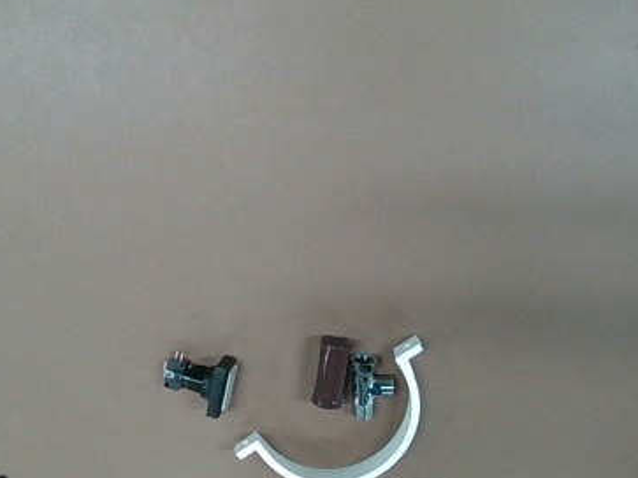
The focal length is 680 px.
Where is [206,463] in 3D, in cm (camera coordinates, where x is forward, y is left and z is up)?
(64.5, 10.9, -21.7)

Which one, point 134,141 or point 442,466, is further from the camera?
point 442,466

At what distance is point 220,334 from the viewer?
0.622 metres

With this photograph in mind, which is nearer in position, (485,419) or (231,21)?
(231,21)

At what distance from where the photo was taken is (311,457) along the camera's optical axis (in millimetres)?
648

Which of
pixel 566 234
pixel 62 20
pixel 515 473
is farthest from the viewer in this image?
pixel 515 473

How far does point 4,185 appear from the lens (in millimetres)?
587

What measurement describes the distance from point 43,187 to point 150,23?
0.172m

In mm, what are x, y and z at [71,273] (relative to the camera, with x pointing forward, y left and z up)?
(605, 227, -31)

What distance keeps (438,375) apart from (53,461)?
1.247ft

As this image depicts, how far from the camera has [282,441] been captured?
25.34 inches

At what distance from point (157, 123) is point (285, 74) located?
0.118 meters

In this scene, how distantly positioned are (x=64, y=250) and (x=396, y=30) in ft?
1.139

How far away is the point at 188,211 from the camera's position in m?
0.599

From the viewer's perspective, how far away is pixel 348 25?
1.889 ft

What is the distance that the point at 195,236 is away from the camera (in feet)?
1.981

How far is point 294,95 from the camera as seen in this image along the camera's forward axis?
585 millimetres

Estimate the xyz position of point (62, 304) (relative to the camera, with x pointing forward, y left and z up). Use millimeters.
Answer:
(610, 238, -61)

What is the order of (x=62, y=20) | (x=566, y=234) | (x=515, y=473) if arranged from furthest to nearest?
(x=515, y=473), (x=566, y=234), (x=62, y=20)

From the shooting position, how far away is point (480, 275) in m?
0.622

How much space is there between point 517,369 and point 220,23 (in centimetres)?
40.6

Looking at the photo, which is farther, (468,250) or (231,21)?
(468,250)

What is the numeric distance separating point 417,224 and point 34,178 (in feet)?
1.122
